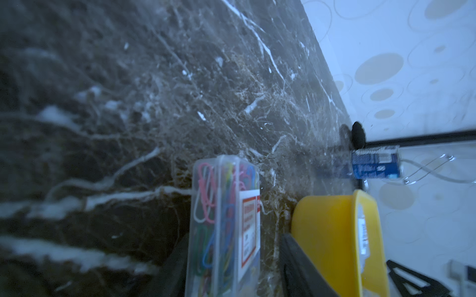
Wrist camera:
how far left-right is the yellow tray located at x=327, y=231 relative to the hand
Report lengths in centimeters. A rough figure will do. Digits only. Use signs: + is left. -8
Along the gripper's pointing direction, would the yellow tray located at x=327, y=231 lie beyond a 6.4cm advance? no
